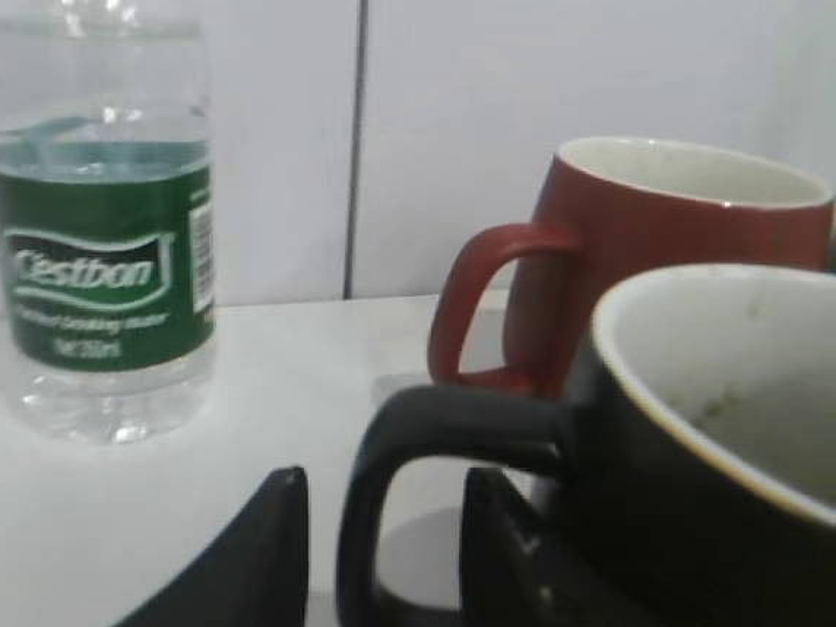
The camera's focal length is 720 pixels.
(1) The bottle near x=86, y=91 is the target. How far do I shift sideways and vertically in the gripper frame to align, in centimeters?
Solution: 7.1 cm left; 6.3 cm up.
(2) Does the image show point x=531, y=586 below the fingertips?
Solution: Yes.
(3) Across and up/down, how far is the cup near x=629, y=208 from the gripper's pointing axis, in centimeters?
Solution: 6.7 cm right; 3.3 cm up.
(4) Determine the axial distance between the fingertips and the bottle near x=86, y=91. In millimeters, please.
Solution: 82 mm.
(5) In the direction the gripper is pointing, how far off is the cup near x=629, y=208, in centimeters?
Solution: 9.1 cm.
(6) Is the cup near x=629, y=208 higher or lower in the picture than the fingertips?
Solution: Higher.
